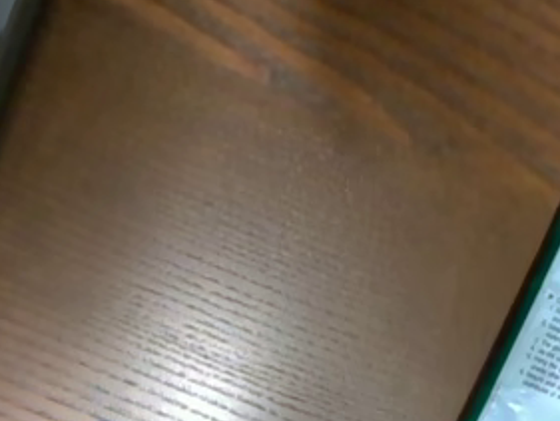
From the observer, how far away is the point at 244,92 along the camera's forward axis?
25.2 cm

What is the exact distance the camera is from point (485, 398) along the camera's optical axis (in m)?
0.25

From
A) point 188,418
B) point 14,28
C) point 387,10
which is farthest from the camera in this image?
point 188,418

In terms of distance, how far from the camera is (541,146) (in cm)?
24.4

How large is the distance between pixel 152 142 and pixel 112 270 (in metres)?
0.05

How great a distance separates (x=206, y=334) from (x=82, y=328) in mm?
46

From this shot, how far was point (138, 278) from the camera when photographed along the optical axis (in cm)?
26.3

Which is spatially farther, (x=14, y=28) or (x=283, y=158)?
(x=283, y=158)

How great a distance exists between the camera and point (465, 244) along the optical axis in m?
0.25

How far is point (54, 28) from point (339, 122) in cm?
10.7

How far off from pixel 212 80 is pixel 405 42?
74 mm

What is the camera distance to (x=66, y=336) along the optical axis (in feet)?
0.88

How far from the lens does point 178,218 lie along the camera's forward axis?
0.850ft

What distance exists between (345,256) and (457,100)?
7.5 centimetres

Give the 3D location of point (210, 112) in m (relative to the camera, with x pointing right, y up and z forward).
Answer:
(-0.025, 0.036, 0.254)

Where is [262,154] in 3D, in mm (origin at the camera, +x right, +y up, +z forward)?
(-6, 21, 254)

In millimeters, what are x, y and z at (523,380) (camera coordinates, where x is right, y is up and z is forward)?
(96, -68, 243)

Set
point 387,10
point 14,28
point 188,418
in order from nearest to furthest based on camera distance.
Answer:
point 14,28 → point 387,10 → point 188,418

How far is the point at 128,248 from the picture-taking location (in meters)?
0.26

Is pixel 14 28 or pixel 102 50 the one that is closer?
pixel 14 28

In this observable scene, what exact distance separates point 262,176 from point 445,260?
7.9 centimetres

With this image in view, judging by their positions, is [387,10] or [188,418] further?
[188,418]

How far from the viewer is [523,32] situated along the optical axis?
9.46 inches
